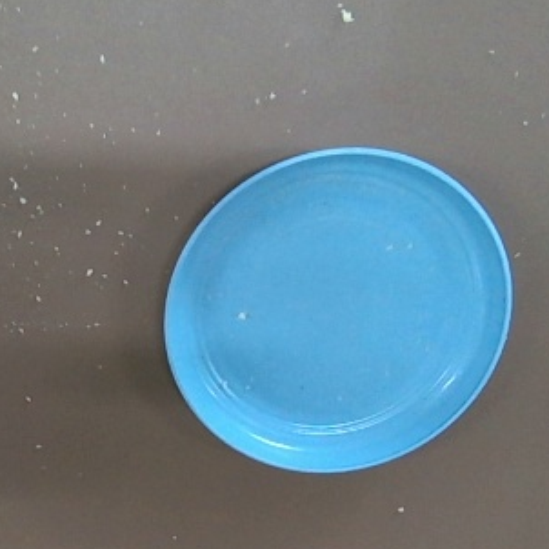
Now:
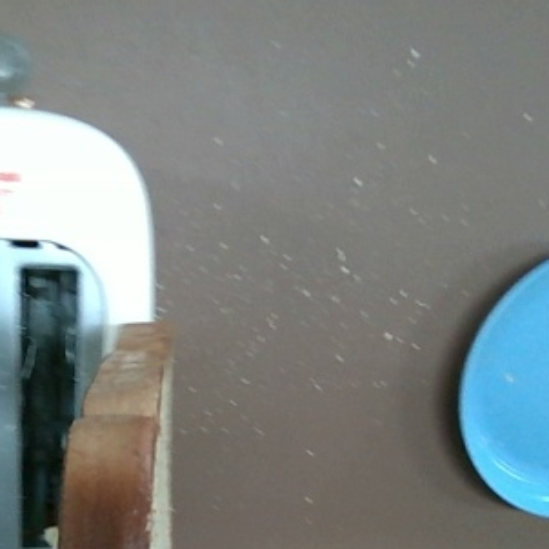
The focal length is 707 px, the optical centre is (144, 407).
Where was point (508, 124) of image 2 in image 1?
[193, 3]
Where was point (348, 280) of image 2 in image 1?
[29, 212]
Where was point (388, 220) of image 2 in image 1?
[62, 138]
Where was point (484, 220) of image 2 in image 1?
[184, 128]
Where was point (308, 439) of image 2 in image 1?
[23, 384]
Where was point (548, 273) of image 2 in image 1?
[266, 190]
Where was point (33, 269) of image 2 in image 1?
out of view
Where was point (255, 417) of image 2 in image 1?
out of view
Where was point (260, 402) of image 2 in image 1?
out of view
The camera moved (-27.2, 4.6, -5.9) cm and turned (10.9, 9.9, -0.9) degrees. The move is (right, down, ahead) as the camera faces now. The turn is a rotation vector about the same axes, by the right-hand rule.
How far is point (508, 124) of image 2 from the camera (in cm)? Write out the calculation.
Same point in image 1: (193, 3)
Lens distortion: small
Corrected for the turn = (193, 3) rotated by (-10.9, -9.9, 0.9) degrees = (76, 165)
Parallax in x = 76 − 508 = -432 px
Pixels from centre = 76 − 144 = -68 px
Depth = (focal length × move right − pixels from centre × move ahead) ÷ parallax = (707 × (-27.2) − (-68) × (-5.9)) ÷ (-432) = (-19230.4 − 401.2) ÷ (-432) = -19631.6 ÷ (-432) = 45.4 cm
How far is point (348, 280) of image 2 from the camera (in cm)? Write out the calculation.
Same point in image 1: (29, 212)
Lens distortion: small
Corrected for the turn = (29, 212) rotated by (-10.9, -9.9, 0.9) degrees = (-93, 343)
Parallax in x = -93 − 348 = -441 px
Pixels from centre = -93 − 144 = -237 px
Depth = (focal length × move right − pixels from centre × move ahead) ÷ parallax = (707 × (-27.2) − (-237) × (-5.9)) ÷ (-441) = (-19230.4 − 1398.3) ÷ (-441) = -20628.7 ÷ (-441) = 46.8 cm
